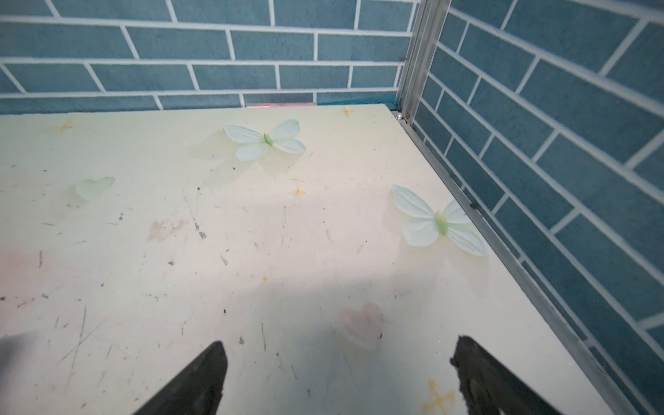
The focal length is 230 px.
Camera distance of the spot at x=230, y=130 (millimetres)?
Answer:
324 mm
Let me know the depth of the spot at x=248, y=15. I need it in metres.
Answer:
0.317 m
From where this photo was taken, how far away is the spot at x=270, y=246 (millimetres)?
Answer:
218 mm
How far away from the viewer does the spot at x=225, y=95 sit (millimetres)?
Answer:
383 mm
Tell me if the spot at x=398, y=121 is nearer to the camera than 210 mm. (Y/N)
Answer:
N
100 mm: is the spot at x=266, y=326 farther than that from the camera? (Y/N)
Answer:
Y
